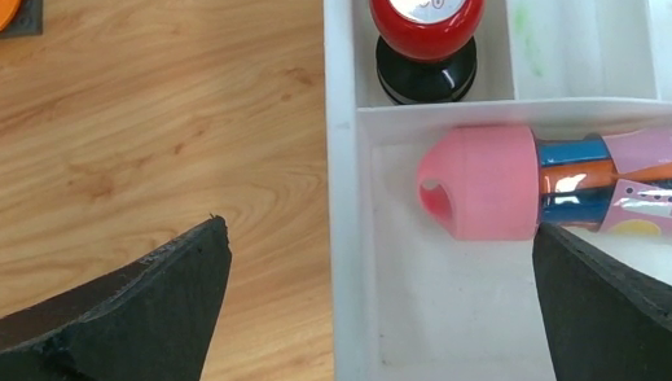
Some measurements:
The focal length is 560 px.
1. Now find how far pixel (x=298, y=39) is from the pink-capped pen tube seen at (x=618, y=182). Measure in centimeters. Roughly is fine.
33
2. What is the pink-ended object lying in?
It is lying in a compartment of the white tray.
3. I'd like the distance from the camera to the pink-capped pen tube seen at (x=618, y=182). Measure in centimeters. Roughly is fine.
18
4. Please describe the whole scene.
A white tray with dividers sits on a wood-grain surface. It holds a red and black rounded object and a colorful item with a pink end. Two dark gripper fingers reach in from the lower left and lower right.
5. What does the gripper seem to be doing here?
It seems to be picking up or placing an item in a tray with compartments.
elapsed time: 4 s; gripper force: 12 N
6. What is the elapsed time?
4 s
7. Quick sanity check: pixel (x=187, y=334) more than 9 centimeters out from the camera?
yes
